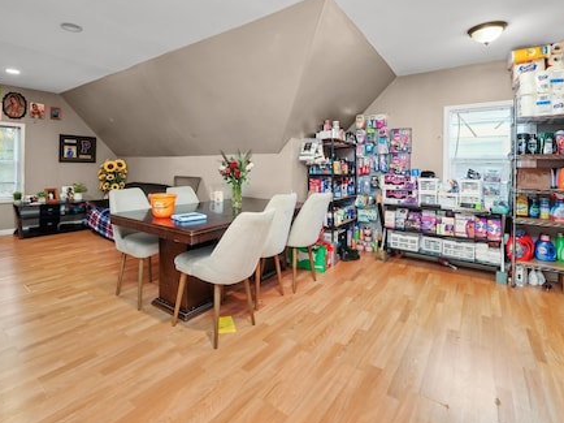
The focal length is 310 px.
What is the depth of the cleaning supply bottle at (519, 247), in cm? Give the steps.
Endpoints: (520, 229), (520, 261)
Physical size ≈ 34.7 cm
Size in the image = 261 - 229 = 32 px
Depth = focal length * physical size / size in the image = 310 * 34.7 / 32 = 336.2 cm
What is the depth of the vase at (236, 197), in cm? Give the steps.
Endpoints: (236, 184), (236, 214)
Physical size ≈ 31.3 cm
Size in the image = 214 - 184 = 30 px
Depth = focal length * physical size / size in the image = 310 * 31.3 / 30 = 323.4 cm
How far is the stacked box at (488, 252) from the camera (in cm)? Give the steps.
Endpoints: (475, 254), (502, 254)
Physical size ≈ 30.5 cm
Size in the image = 502 - 475 = 27 px
Depth = focal length * physical size / size in the image = 310 * 30.5 / 27 = 350.2 cm
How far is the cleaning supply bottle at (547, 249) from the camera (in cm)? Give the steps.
Endpoints: (545, 234), (545, 262)
Physical size ≈ 30.4 cm
Size in the image = 262 - 234 = 28 px
Depth = focal length * physical size / size in the image = 310 * 30.4 / 28 = 336.6 cm
